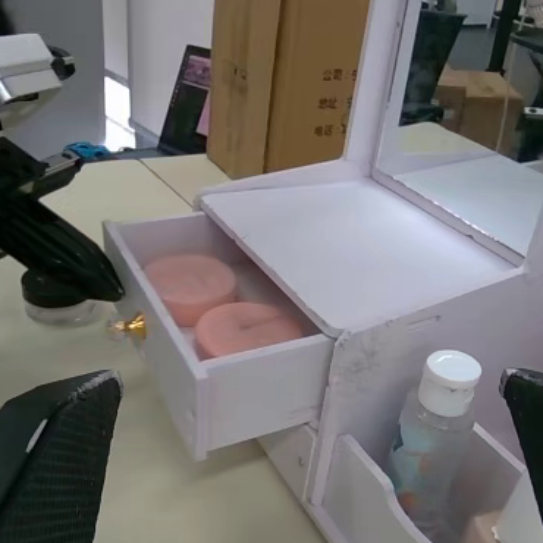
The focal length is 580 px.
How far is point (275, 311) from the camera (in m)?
0.30
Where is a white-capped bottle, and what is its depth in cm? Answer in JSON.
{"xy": [436, 420], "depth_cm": 23.8}
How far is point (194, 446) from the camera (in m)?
0.25
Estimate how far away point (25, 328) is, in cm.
41.6
